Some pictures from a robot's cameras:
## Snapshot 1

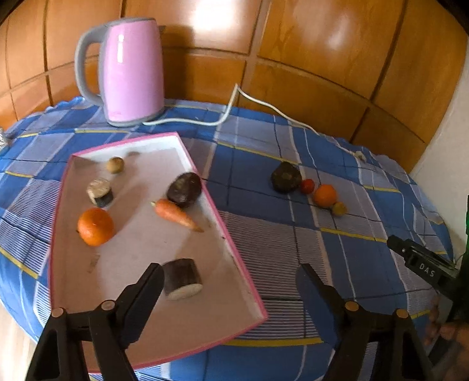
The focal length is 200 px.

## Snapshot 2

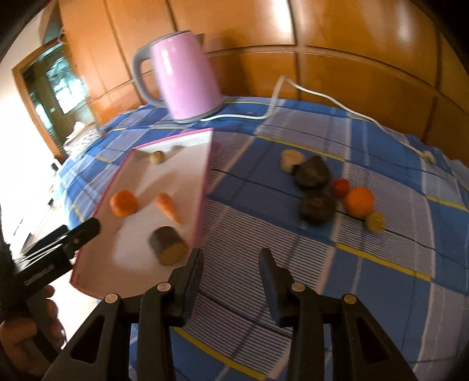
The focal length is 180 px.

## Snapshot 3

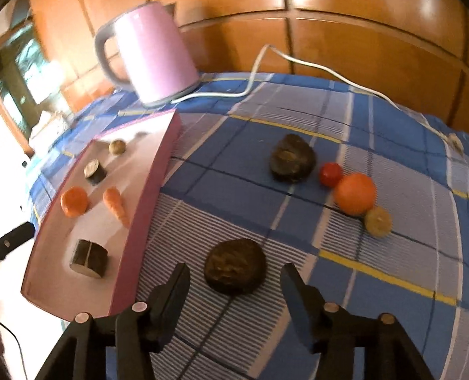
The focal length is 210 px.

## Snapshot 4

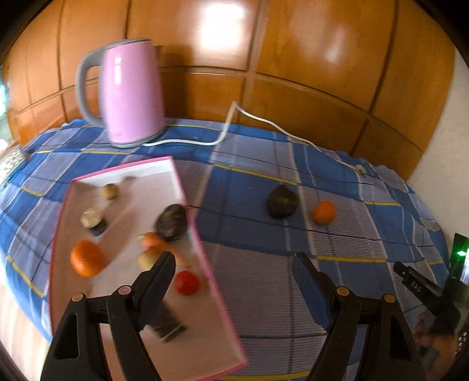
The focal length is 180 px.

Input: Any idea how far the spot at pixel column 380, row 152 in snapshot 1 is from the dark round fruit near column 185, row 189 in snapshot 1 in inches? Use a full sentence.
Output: The estimated distance from the dark round fruit near column 185, row 189 in snapshot 1 to the spot at pixel column 380, row 152 in snapshot 1 is 28 inches.
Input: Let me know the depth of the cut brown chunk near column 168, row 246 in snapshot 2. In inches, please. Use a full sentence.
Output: The cut brown chunk near column 168, row 246 in snapshot 2 lies at roughly 6 inches from the camera.
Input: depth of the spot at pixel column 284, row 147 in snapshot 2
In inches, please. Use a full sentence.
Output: The distance from the camera to the spot at pixel column 284, row 147 in snapshot 2 comes out to 11 inches.
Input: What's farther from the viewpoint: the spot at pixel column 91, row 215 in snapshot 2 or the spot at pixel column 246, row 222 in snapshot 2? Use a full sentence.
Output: From the camera's viewpoint, the farther of the spot at pixel column 91, row 215 in snapshot 2 and the spot at pixel column 246, row 222 in snapshot 2 is the spot at pixel column 91, row 215 in snapshot 2.
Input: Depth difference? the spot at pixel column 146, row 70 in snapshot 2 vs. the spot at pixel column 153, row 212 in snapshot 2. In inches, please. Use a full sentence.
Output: Behind the spot at pixel column 153, row 212 in snapshot 2, at a greater camera distance, sits the spot at pixel column 146, row 70 in snapshot 2, by 13 inches.
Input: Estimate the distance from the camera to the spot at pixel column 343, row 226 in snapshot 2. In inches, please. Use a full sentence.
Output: By my estimate, the spot at pixel column 343, row 226 in snapshot 2 is 7 inches from the camera.
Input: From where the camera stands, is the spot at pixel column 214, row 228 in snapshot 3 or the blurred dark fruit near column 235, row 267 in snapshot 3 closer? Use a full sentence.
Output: Of the blurred dark fruit near column 235, row 267 in snapshot 3 and the spot at pixel column 214, row 228 in snapshot 3, the one nearer the lens is the blurred dark fruit near column 235, row 267 in snapshot 3.
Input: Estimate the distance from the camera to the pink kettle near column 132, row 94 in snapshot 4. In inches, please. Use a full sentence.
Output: The depth of the pink kettle near column 132, row 94 in snapshot 4 is 10 inches.
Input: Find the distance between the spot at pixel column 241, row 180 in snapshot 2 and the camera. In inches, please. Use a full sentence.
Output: The spot at pixel column 241, row 180 in snapshot 2 has a depth from the camera of 10 inches.
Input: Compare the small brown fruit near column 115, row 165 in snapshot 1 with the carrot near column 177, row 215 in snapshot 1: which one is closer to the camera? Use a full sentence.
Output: The nearer to the camera, of the small brown fruit near column 115, row 165 in snapshot 1 and the carrot near column 177, row 215 in snapshot 1, is the carrot.
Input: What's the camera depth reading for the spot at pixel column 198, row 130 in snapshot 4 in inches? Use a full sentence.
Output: The distance between the lens and the spot at pixel column 198, row 130 in snapshot 4 is 16 inches.
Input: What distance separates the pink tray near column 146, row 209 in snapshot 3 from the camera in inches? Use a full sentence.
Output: The pink tray near column 146, row 209 in snapshot 3 is at a depth of 7 inches.
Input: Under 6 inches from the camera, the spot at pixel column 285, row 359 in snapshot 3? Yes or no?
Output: yes
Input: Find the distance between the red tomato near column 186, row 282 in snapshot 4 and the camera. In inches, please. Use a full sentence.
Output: The distance from the camera to the red tomato near column 186, row 282 in snapshot 4 comes out to 6 inches.
